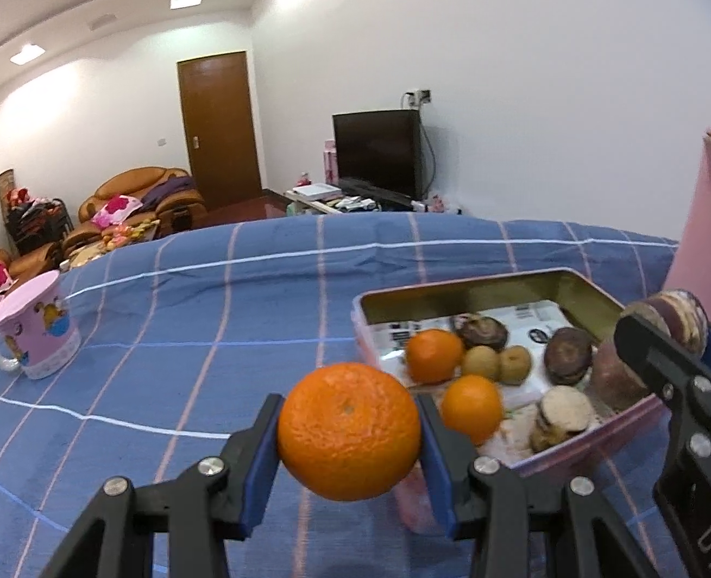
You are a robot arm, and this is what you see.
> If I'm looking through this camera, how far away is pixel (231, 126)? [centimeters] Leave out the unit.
373.0
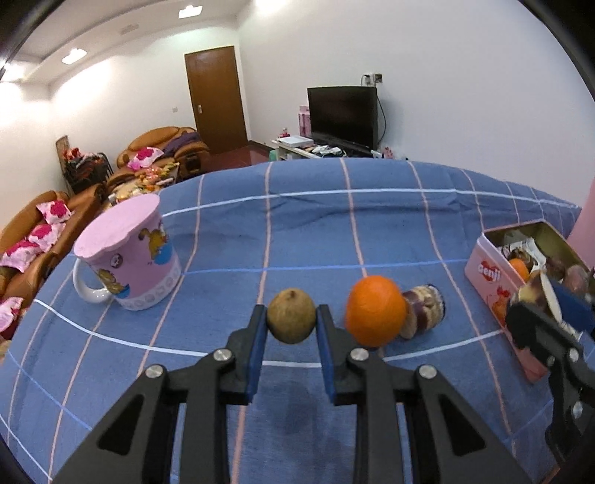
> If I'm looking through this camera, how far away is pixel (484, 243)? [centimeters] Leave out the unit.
15.1
